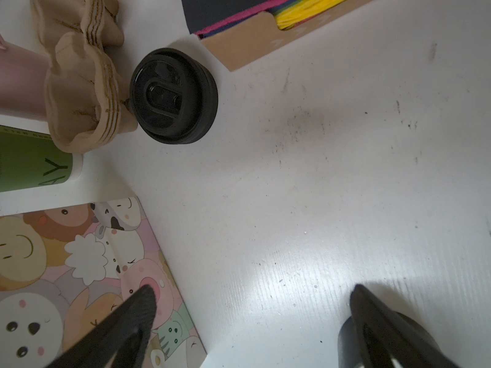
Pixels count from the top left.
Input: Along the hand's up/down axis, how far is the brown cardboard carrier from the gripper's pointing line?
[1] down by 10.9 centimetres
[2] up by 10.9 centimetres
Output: [2] up by 10.9 centimetres
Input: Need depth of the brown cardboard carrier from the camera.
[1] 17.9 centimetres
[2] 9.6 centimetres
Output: [1] 17.9 centimetres
